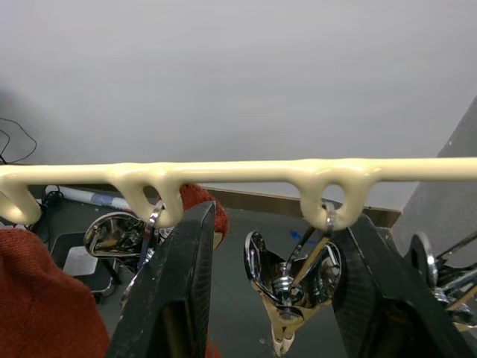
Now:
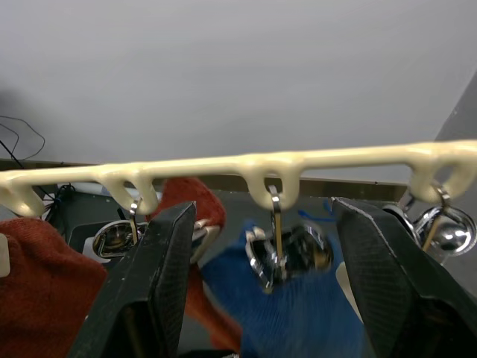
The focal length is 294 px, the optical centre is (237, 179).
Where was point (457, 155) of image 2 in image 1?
moved
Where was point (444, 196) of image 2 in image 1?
moved
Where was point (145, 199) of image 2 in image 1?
moved
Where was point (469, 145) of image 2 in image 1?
moved
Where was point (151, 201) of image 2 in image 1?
moved
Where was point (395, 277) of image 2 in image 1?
on the gripper
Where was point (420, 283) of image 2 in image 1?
on the gripper
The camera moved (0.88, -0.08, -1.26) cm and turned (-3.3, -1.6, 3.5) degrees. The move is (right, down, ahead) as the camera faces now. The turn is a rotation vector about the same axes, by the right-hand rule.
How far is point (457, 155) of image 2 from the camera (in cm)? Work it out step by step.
Same point in image 1: it moved, so can't triangulate
Depth ≈ 9.7 cm
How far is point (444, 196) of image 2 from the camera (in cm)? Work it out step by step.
Same point in image 1: it moved, so can't triangulate
Depth ≈ 10.2 cm
